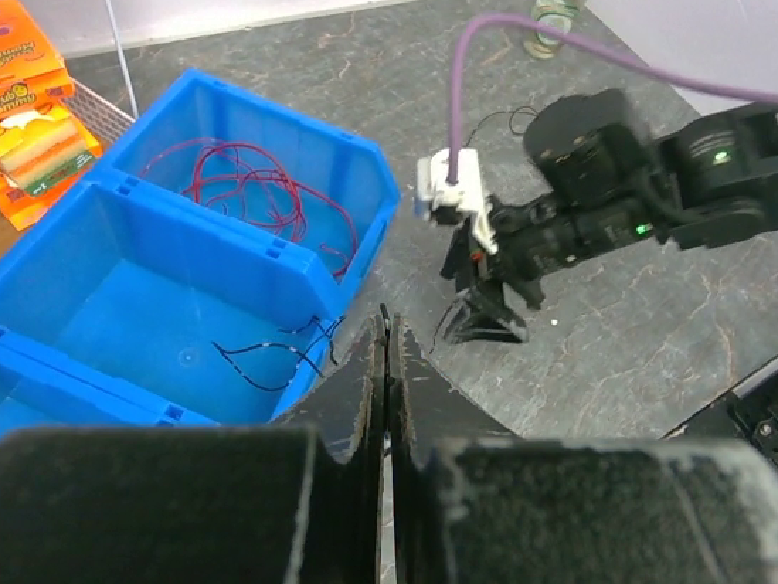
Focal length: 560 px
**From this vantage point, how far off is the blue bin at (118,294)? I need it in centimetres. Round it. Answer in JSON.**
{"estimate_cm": 51}

